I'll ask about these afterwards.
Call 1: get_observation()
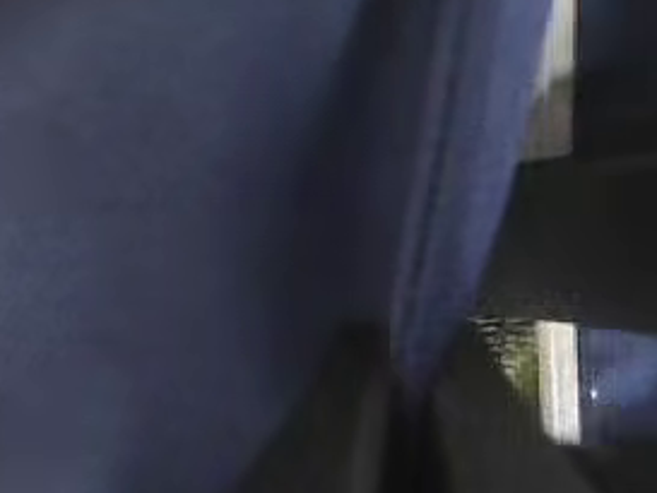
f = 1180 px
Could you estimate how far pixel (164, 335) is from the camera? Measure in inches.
5.3 in
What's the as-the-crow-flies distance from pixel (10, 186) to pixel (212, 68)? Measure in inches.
1.1 in
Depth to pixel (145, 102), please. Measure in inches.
5.1 in
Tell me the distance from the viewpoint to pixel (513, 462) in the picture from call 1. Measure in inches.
3.6 in
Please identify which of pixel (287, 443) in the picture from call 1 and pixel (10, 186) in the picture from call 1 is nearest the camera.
Pixel (287, 443) in the picture from call 1
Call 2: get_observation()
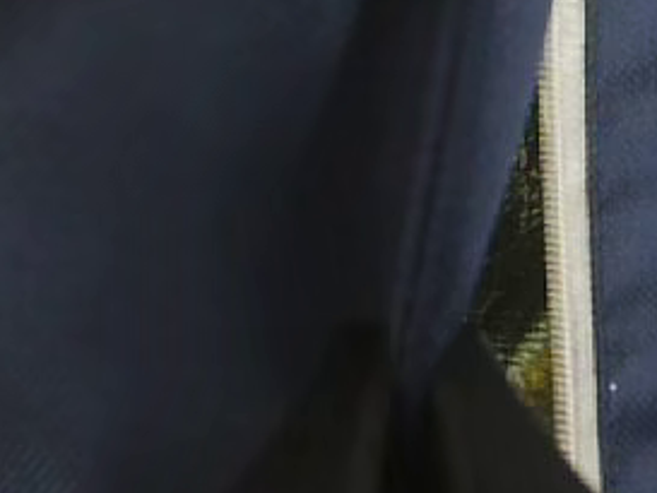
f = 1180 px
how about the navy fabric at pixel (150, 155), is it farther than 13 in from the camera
No
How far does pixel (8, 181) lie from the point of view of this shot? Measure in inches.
5.9 in
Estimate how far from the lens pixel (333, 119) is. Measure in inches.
5.3 in
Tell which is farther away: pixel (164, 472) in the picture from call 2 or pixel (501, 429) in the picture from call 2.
Pixel (164, 472) in the picture from call 2
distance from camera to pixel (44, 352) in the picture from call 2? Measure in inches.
6.0 in
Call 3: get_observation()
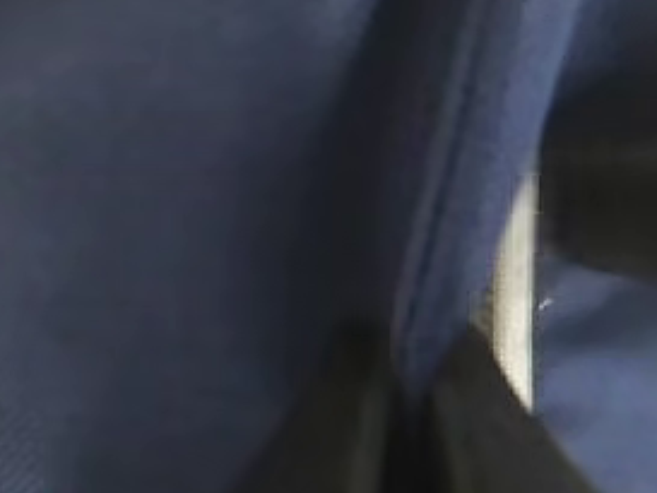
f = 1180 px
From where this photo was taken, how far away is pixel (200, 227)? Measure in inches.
5.2 in
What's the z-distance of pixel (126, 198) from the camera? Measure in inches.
5.2 in
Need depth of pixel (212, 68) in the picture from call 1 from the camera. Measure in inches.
5.1 in
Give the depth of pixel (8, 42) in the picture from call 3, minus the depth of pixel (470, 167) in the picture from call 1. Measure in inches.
0.8 in
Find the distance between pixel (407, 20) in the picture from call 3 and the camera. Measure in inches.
4.7 in
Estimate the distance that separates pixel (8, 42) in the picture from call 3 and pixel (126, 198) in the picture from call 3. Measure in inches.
0.9 in
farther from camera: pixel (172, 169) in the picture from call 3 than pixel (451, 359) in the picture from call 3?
Yes
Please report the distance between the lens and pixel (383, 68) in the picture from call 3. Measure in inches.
4.8 in
